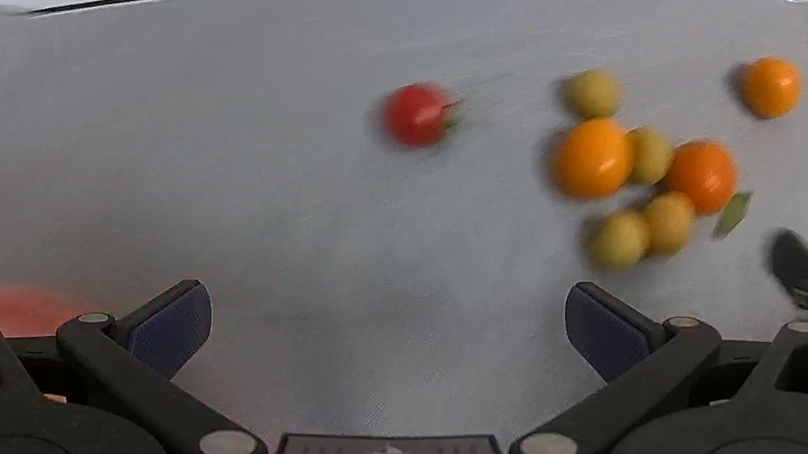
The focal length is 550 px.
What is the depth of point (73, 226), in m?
0.245
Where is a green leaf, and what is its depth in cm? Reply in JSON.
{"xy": [738, 205], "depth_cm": 26.0}
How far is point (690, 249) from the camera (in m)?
0.249
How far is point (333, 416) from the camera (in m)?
0.210
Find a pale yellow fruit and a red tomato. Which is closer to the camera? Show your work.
Pale yellow fruit: pixel (669, 215), depth ≈ 23.6 cm
Red tomato: pixel (416, 112), depth ≈ 26.0 cm
Depths: 23.6 < 26.0
Closer to the camera: pale yellow fruit
